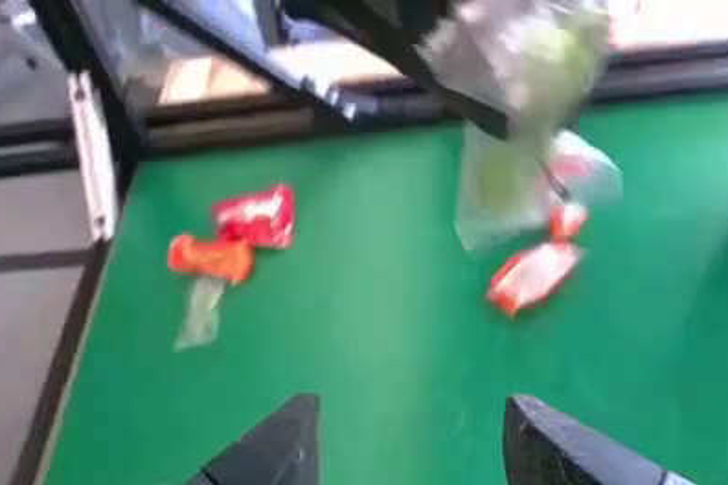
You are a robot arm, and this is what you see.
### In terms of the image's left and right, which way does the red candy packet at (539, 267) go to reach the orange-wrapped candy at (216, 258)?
Left

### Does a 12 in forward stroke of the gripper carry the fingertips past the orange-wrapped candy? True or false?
False

